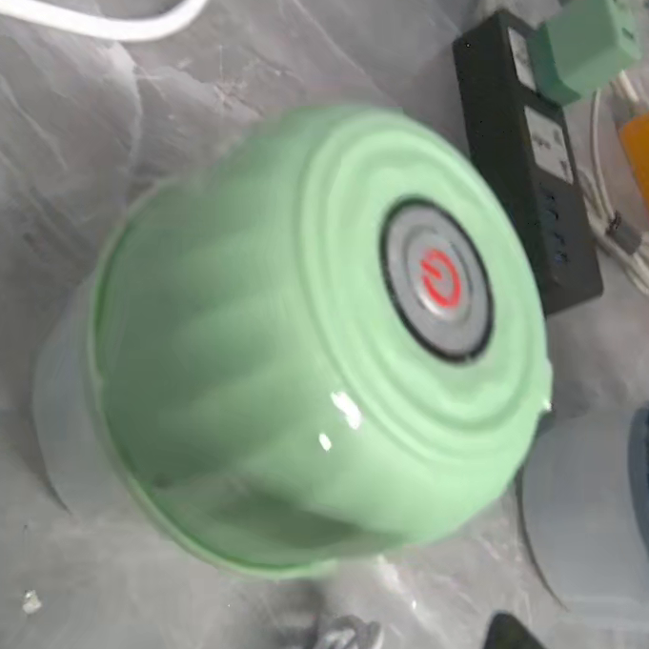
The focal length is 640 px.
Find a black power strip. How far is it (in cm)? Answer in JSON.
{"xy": [518, 140], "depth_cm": 32.7}
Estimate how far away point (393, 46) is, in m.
0.338
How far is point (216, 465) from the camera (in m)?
0.108
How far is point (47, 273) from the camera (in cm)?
19.1
